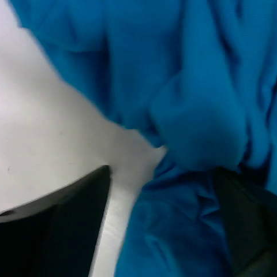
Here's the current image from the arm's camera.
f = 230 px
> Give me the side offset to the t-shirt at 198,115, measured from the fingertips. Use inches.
0.7 inches right
